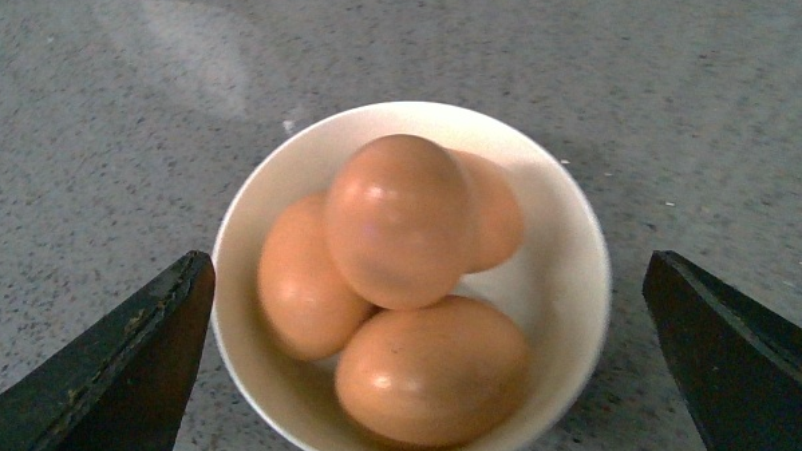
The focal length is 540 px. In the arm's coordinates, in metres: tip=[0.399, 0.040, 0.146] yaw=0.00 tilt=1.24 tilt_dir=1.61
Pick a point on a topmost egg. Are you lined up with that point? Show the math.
Topmost egg: at (398, 220)
Spot straight below the gripper: (425, 364)
Gap right in the picture ≈ -0.004 m
Gap up in the picture ≈ 0.023 m
Picture right, in the arm's axes = (cos(yaw), sin(yaw)) = (cos(0.00), sin(0.00)) = (1.000, 0.000)
Picture up, in the arm's axes = (-sin(yaw), cos(yaw)) = (0.000, 1.000)
Move = gap right × picture right + gap up × picture up = -0.004 × (1.000, 0.000) + 0.023 × (0.000, 1.000) = (-0.004, 0.023) m
Target = tip + move = (0.399, 0.040) + (-0.004, 0.023) = (0.395, 0.063) m
Distance to move = √((-0.004)² + 0.023²) = 0.023 m
Lined up (within 0.02 m)? 0.023 ≥ 0.02, so no
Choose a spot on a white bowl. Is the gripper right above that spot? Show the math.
White bowl: at (587, 254)
Spot straight below the gripper: (425, 364)
Gap right in the picture ≈ 0.049 m
Gap up in the picture ≈ 0.030 m
Picture right, in the arm's axes = (cos(yaw), sin(yaw)) = (cos(0.00), sin(0.00)) = (1.000, 0.000)
Picture up, in the arm's axes = (-sin(yaw), cos(yaw)) = (0.000, 1.000)
Move = gap right × picture right + gap up × picture up = 0.049 × (1.000, 0.000) + 0.030 × (0.000, 1.000) = (0.049, 0.030) m
Target = tip + move = (0.399, 0.040) + (0.049, 0.030) = (0.448, 0.070) m
Distance to move = √(0.049² + 0.030²) = 0.057 m
Lined up (within 0.02 m)? 0.057 ≥ 0.02, so no
